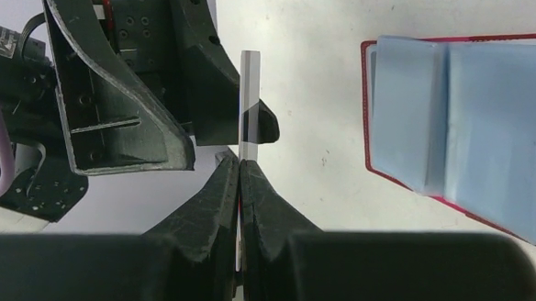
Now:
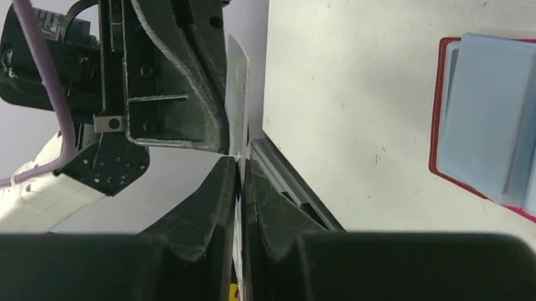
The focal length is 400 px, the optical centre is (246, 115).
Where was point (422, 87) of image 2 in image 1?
[352, 90]
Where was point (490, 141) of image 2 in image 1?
[410, 137]
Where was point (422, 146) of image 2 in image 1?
[359, 146]
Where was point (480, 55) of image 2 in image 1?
[393, 56]
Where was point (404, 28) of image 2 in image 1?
[331, 35]
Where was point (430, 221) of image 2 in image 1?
[374, 217]
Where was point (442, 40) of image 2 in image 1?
[362, 44]
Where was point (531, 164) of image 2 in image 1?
[445, 155]
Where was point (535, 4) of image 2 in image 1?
[432, 5]
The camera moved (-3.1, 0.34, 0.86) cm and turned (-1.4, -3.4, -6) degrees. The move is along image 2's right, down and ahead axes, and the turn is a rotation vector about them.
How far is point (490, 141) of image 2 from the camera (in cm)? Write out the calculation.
In image 1: (410, 137)
Lens distortion: small
Corrected for the turn = (410, 137) rotated by (1.4, 3.4, 6) degrees = (435, 146)
Parallax in x = 435 − 490 = -55 px
Pixels from centre = 435 − 246 = 189 px
Depth = (focal length × move right − pixels from centre × move ahead) ÷ parallax = (400 × (-3.1) − 189 × 0.86) ÷ (-55) = (-1240 − 162.54) ÷ (-55) = -1402.54 ÷ (-55) = 25.5 cm
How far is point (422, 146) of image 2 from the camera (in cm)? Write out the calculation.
In image 1: (359, 146)
Lens distortion: small
Corrected for the turn = (359, 146) rotated by (1.4, 3.4, 6) degrees = (381, 150)
Parallax in x = 381 − 422 = -41 px
Pixels from centre = 381 − 246 = 135 px
Depth = (focal length × move right − pixels from centre × move ahead) ÷ parallax = (400 × (-3.1) − 135 × 0.86) ÷ (-41) = (-1240 − 116.1) ÷ (-41) = -1356.1 ÷ (-41) = 33.1 cm
